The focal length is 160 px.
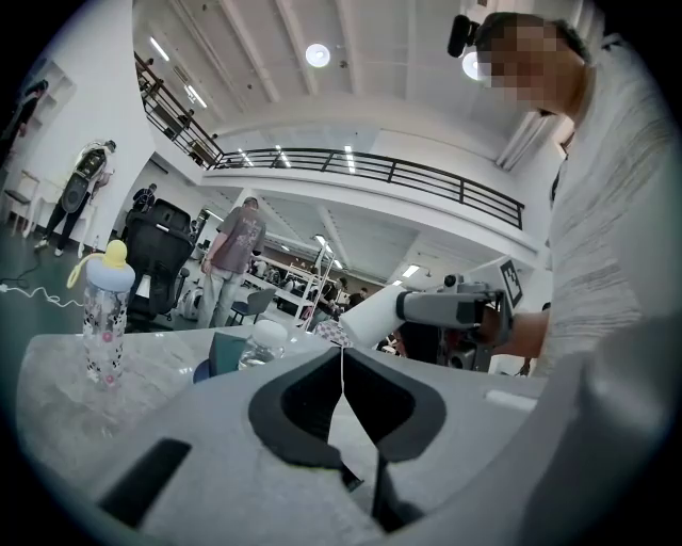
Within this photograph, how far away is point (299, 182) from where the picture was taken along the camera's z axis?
265.0 cm

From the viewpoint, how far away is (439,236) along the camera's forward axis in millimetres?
2239

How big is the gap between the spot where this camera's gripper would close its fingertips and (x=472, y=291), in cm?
16.2

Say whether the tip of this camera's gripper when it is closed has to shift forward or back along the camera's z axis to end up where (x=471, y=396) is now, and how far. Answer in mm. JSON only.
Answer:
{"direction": "back", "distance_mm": 70}

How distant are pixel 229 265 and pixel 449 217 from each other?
9.454ft

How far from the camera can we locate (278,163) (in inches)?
123.44

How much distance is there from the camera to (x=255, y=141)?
3411 mm

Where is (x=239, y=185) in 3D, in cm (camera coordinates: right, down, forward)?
(-223.8, -187.7, 293.2)

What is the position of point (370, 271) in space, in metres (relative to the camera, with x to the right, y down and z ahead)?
(0.973, 0.027, 5.371)

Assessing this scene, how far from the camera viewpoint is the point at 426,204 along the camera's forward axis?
209.9cm

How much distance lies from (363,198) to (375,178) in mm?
609

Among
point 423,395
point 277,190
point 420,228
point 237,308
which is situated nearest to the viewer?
point 423,395

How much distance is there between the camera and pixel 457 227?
2025mm

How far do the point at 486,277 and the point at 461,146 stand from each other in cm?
442.0

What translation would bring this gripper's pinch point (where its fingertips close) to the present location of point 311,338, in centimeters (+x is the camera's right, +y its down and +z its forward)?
(-19.4, 37.1, 83.9)

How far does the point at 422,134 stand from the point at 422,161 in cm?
90.8

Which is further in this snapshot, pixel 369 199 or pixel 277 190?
pixel 277 190

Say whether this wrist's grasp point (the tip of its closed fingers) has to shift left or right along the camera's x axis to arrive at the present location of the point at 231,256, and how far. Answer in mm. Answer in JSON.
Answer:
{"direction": "left", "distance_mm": 1082}

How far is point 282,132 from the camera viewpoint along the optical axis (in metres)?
3.215

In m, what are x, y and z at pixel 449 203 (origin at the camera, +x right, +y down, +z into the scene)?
(1.622, -1.019, 2.059)

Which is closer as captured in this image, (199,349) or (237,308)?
(199,349)

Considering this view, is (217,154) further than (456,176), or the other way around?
(217,154)

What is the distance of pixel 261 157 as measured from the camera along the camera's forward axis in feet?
10.689

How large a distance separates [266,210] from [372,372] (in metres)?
4.605

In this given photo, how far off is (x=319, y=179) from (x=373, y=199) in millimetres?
996

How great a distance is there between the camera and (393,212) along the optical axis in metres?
2.225

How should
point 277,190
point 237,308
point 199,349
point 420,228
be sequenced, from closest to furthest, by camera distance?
1. point 199,349
2. point 237,308
3. point 420,228
4. point 277,190
